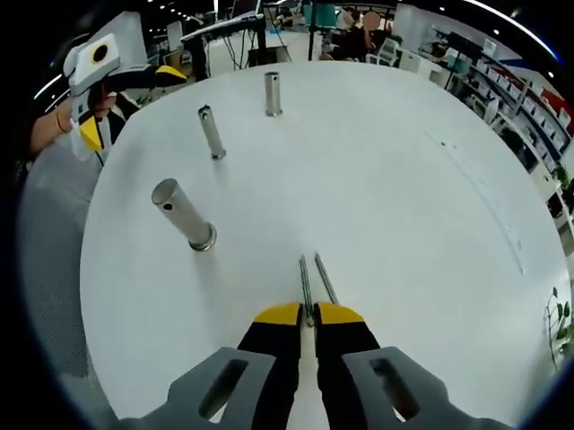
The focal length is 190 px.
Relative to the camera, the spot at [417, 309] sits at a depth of 5 inches.
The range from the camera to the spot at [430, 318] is 4 inches.
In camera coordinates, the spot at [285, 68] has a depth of 15 inches.
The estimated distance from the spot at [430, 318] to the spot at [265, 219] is 6 inches.
